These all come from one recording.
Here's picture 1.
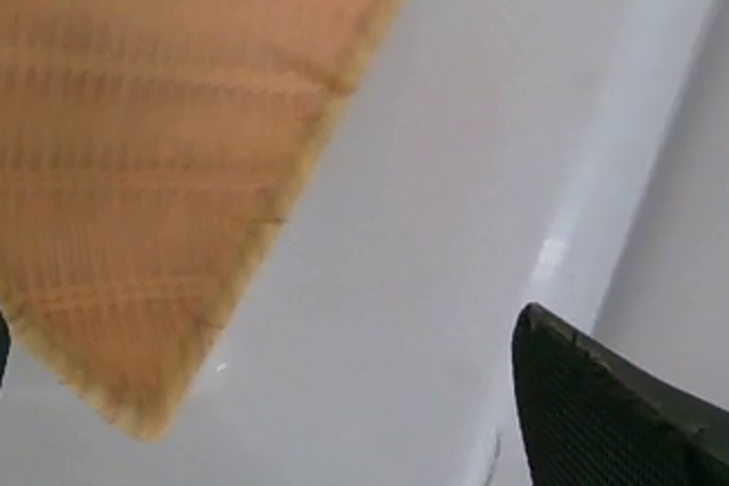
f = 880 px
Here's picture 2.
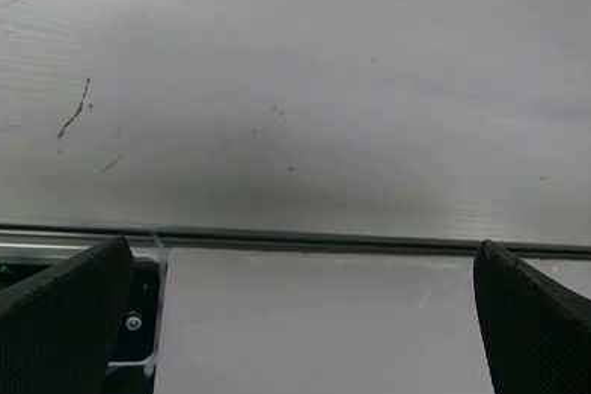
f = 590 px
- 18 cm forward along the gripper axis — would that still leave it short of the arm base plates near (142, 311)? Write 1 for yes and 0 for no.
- 0
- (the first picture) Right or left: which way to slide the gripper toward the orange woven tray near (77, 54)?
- Easy: left.
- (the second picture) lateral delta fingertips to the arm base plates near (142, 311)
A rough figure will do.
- Roughly 11 cm to the left.
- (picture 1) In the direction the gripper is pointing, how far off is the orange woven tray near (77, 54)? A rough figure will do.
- 13 cm.
